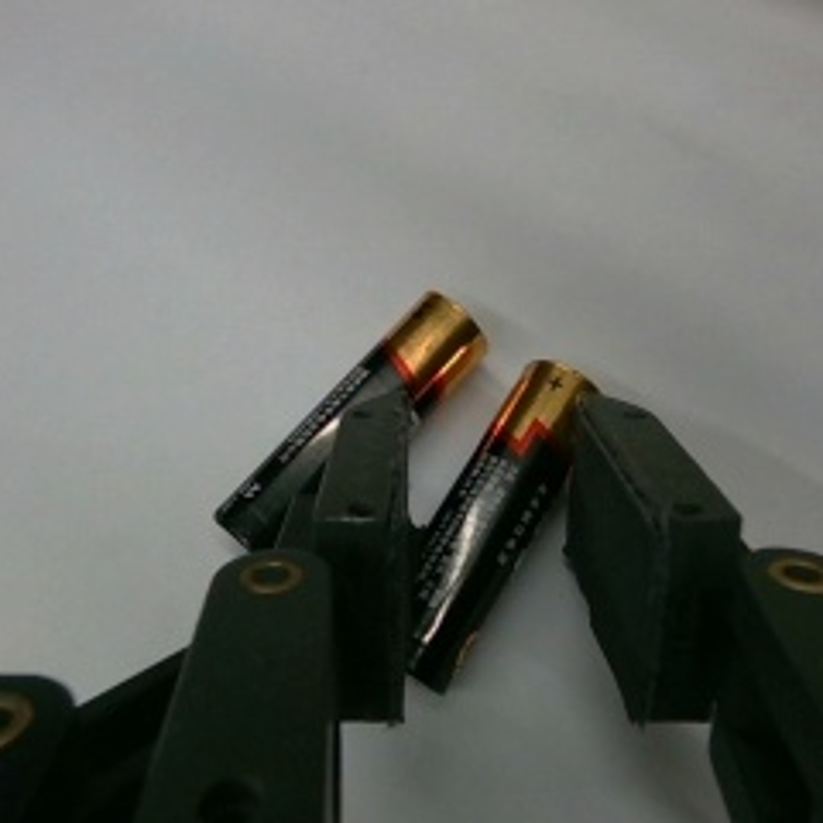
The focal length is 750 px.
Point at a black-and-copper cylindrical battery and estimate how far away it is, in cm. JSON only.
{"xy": [516, 471], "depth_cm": 10.2}
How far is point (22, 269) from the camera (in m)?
0.150
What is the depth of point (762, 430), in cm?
11.5
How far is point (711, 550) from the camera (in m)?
0.070
